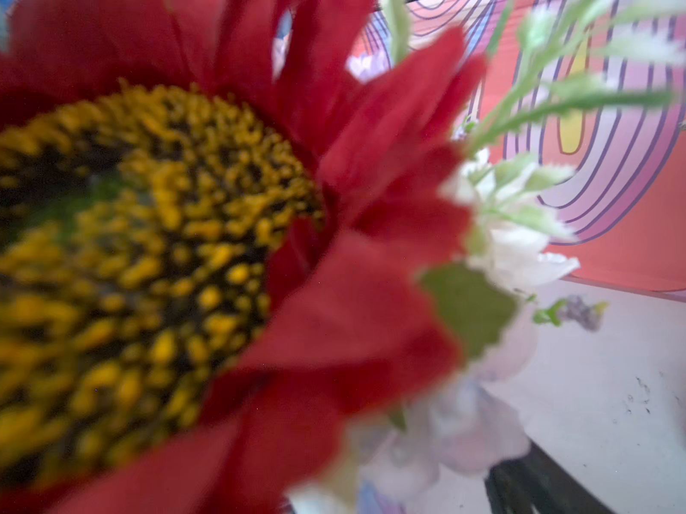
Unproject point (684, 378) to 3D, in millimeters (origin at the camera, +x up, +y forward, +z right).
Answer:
(-123, 314, 370)

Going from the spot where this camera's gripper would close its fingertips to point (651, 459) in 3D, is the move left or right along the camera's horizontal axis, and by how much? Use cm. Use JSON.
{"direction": "right", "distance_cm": 28.3}

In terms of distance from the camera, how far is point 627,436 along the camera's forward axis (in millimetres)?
281

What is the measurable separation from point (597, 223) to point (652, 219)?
5.7 cm

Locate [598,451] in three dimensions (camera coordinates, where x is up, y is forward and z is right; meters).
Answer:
(-0.174, 0.275, 0.244)

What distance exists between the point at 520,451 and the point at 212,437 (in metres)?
0.074

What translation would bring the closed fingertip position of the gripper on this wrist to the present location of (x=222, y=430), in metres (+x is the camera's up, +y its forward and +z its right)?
(0.020, -0.041, -0.021)

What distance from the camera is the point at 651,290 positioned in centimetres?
42.5

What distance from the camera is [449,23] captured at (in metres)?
0.414

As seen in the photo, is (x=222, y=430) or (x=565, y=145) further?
(x=565, y=145)

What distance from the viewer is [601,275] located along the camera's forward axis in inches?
17.93

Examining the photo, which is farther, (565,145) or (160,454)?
(565,145)

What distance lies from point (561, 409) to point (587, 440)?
0.030 meters

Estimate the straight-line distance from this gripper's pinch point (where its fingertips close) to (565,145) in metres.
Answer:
0.488

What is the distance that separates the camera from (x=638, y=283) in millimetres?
433

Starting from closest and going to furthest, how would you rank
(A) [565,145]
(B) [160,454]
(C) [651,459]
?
1. (B) [160,454]
2. (C) [651,459]
3. (A) [565,145]

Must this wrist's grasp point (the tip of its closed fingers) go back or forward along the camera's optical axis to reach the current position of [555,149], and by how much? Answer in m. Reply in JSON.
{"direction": "forward", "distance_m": 0.322}

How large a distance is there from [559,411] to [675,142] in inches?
13.20

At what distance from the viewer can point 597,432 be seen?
11.29 inches

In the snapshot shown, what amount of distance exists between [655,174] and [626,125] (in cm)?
7.2

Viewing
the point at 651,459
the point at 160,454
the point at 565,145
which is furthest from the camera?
the point at 565,145

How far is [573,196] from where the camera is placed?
43.1 centimetres

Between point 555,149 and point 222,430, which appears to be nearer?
point 222,430

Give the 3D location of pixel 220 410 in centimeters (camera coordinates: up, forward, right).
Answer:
(-3.0, 6.0, -2.6)

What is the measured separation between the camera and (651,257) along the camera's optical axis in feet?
1.352

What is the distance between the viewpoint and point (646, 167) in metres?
0.374
